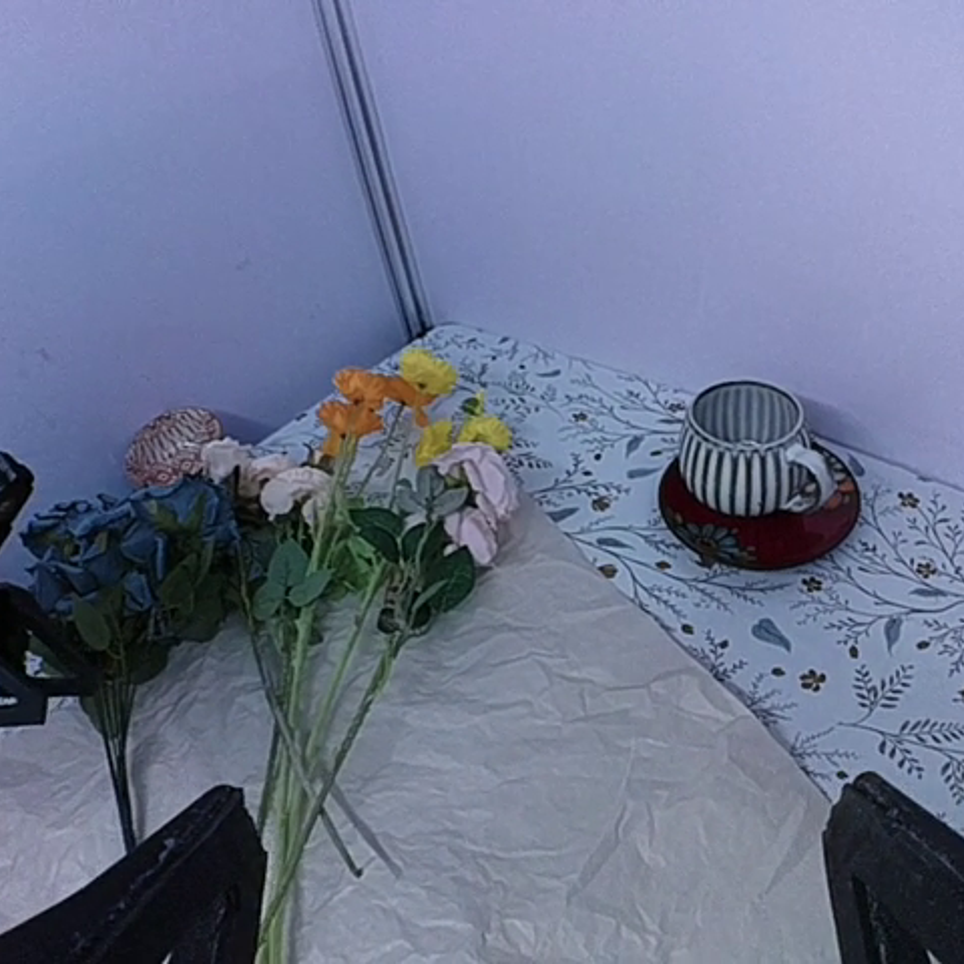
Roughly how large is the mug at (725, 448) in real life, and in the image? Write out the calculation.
Actual size ≈ 9.7 cm
Edges: (679, 448), (812, 448)
Size in the image = 812 - 679 = 133 px
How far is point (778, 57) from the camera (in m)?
0.399
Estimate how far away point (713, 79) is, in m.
0.444
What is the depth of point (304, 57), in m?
0.650
